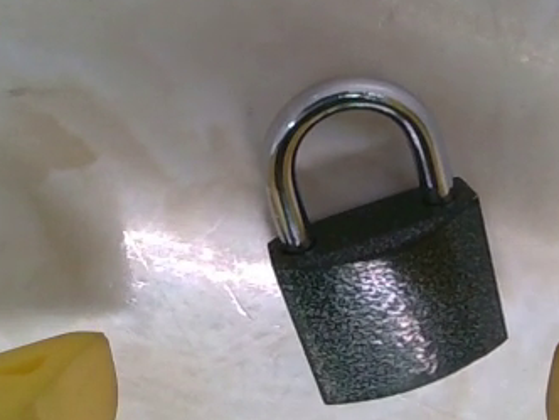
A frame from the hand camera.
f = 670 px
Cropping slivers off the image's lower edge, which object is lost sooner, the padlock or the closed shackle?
the padlock

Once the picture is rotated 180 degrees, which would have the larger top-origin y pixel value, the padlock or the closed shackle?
the closed shackle

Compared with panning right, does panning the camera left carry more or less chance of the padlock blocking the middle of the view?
less

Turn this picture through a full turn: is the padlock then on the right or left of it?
right

